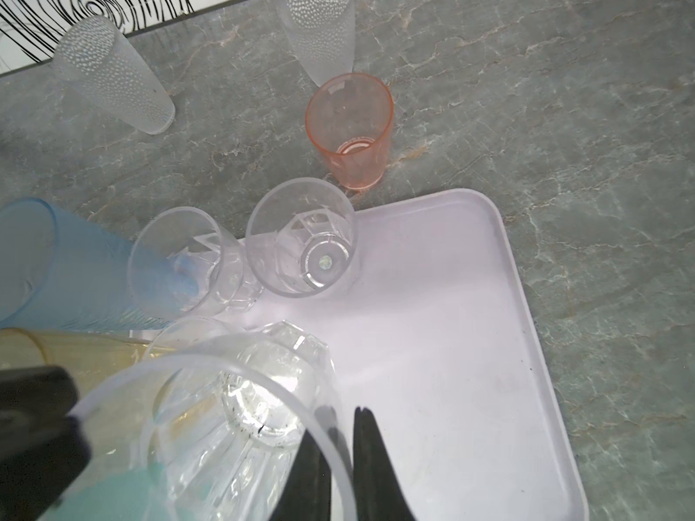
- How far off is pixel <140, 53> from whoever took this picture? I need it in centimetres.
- 41.9 centimetres
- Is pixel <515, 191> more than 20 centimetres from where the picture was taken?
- yes
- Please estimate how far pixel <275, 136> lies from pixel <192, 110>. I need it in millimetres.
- 130 millimetres
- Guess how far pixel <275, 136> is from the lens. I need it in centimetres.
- 34.3 centimetres
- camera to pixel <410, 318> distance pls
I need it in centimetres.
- 26.7 centimetres
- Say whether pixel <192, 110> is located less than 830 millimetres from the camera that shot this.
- yes
